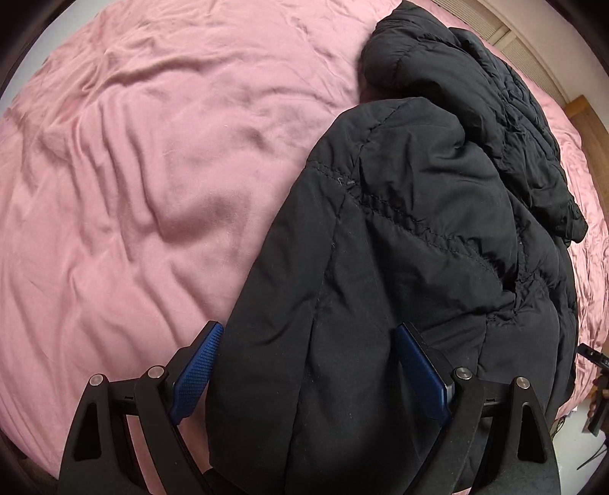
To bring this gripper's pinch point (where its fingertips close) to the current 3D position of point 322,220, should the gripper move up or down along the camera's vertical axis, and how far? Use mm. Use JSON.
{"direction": "up", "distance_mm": 54}

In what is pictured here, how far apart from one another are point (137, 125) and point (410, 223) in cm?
19.7

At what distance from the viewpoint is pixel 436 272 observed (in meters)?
0.110

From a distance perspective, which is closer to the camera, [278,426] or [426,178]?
[278,426]

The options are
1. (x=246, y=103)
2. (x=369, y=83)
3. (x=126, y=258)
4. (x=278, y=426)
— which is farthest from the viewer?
(x=369, y=83)

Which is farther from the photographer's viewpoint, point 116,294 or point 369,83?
point 369,83

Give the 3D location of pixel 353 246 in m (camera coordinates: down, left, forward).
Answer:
(-0.006, -0.022, 0.115)

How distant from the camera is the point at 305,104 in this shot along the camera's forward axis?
156 mm

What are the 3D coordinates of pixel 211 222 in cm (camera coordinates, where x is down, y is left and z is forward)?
(-2.1, 5.6, 12.6)

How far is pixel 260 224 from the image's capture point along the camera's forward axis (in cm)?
13.1

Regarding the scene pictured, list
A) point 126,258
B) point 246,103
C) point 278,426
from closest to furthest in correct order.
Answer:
1. point 278,426
2. point 126,258
3. point 246,103

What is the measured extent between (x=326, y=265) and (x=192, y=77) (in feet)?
0.607

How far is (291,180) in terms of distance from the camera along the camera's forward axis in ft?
0.457

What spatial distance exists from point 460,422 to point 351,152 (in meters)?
0.133

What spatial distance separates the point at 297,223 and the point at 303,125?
9.1 cm

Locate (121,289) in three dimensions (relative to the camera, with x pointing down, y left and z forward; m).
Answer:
(0.020, 0.123, 0.117)

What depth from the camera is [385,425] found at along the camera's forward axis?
9.6cm

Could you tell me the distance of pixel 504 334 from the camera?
11.2 cm

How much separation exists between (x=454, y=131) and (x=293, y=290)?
150mm

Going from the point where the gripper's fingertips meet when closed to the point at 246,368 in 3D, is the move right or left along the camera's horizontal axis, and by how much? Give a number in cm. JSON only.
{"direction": "left", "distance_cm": 2.8}

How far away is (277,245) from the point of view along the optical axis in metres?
0.112

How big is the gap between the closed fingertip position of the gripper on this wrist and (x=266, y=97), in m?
0.160

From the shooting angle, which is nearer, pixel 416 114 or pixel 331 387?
pixel 331 387

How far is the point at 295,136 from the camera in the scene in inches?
5.83

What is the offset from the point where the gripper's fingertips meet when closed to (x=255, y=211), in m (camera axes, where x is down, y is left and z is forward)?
(-0.063, 0.031, 0.001)

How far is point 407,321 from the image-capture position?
4.56 inches

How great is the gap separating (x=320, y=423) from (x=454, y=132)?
19.6 centimetres
